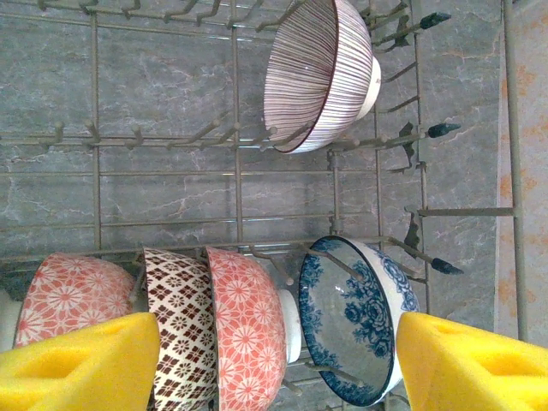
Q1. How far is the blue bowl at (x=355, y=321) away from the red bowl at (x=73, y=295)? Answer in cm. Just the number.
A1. 21.4

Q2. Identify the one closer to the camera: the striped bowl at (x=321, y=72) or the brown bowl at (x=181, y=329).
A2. brown bowl

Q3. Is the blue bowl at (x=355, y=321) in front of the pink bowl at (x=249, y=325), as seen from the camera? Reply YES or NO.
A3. NO

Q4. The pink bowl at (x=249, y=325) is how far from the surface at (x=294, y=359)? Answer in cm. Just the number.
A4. 6.0

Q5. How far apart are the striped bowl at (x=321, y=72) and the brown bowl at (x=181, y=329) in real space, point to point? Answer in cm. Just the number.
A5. 22.3

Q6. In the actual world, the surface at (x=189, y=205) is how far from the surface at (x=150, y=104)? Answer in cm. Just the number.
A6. 9.7

